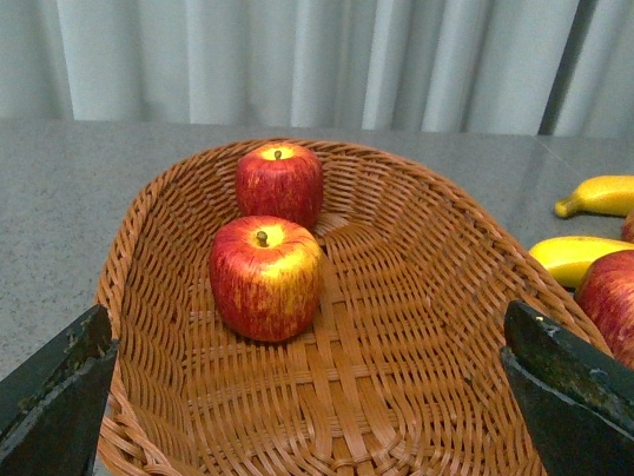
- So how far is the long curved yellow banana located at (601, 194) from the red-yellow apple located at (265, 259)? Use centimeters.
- 36.5 cm
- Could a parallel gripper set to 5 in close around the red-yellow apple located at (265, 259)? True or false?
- true
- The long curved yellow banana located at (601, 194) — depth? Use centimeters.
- 43.5 cm
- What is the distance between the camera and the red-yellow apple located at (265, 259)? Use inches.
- 10.2 in
